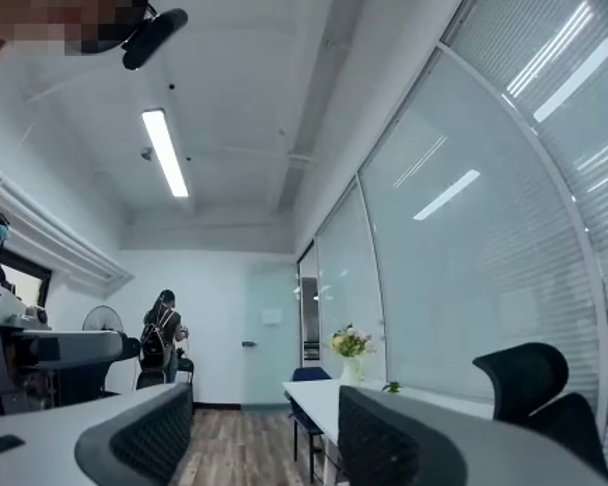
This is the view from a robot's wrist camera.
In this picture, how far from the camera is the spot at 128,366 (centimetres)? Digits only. 205.2
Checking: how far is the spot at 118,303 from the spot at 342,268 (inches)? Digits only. 128.3
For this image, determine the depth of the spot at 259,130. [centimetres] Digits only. 250.0
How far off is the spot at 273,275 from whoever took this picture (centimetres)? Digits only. 323.5
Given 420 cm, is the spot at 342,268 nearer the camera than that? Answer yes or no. yes
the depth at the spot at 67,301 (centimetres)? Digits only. 157.5
